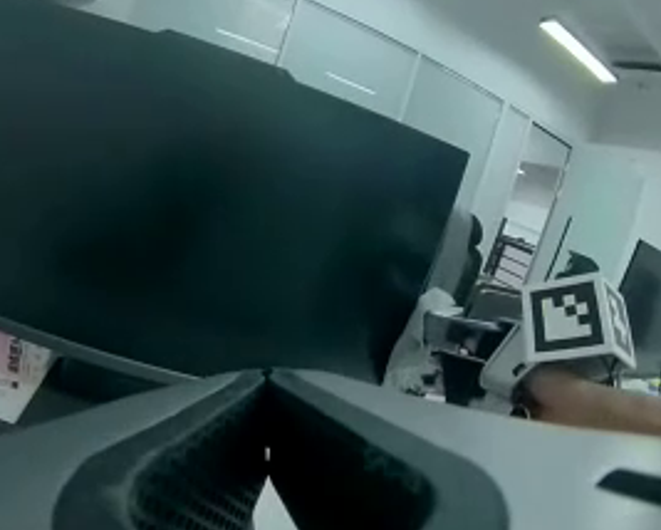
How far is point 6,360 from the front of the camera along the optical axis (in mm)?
361

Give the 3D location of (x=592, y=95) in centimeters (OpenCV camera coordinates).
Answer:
(349.5, -201.1, 417.7)

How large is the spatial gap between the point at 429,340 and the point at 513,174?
4183 mm

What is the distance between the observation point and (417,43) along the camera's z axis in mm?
3000

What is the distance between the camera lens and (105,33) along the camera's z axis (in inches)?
9.59

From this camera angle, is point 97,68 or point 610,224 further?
point 610,224

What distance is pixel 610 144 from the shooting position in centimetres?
408.7

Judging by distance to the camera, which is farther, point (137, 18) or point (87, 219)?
point (137, 18)

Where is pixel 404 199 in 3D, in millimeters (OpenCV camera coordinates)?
(76, -64, 376)

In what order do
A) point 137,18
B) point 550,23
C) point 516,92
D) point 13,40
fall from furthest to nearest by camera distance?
point 516,92, point 550,23, point 137,18, point 13,40

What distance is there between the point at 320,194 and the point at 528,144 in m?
4.401

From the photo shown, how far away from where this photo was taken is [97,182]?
0.282 meters

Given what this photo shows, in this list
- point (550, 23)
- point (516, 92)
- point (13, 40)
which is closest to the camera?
point (13, 40)

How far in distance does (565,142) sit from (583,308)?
16.240 ft

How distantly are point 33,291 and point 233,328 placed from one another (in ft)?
0.654

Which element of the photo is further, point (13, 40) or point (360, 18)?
point (360, 18)

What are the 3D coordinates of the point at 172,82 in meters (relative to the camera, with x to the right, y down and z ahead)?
(-0.134, -0.155, 0.276)

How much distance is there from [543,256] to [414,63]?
112.29 inches

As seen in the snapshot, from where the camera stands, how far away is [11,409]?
13.10 inches

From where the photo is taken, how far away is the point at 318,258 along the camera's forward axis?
366mm

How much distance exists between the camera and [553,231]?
4.399 meters

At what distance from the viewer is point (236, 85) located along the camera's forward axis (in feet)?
0.965

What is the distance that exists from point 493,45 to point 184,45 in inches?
160.41
